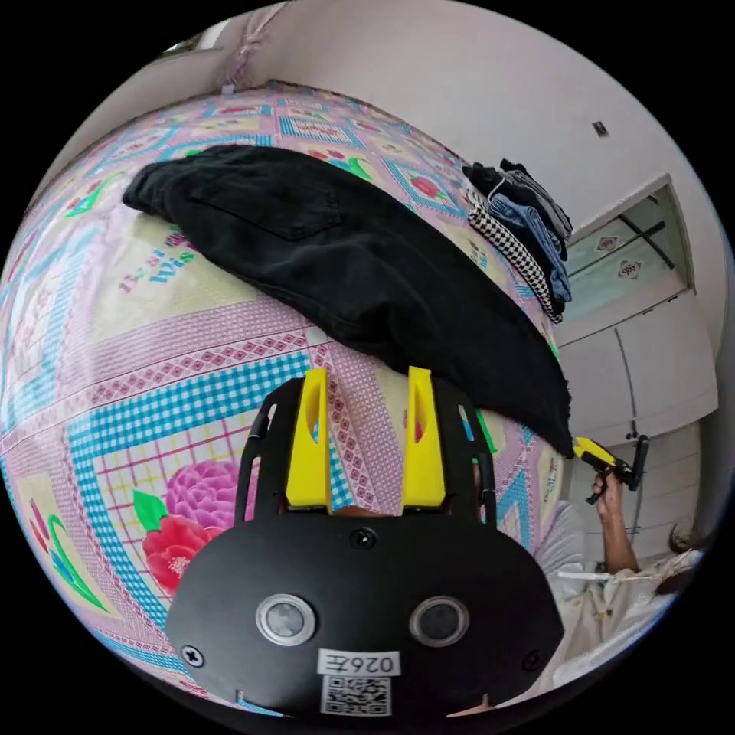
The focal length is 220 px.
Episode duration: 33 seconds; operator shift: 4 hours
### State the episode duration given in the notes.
33 seconds

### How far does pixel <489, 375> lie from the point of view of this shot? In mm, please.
roughly 306 mm

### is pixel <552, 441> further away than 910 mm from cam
no

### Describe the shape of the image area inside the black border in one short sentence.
The image area is roughly circular.

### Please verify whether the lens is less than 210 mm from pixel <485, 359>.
no

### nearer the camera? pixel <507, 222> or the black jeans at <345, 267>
the black jeans at <345, 267>

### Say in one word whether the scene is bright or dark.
Bright

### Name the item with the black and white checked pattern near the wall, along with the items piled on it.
a stack of folded clothes

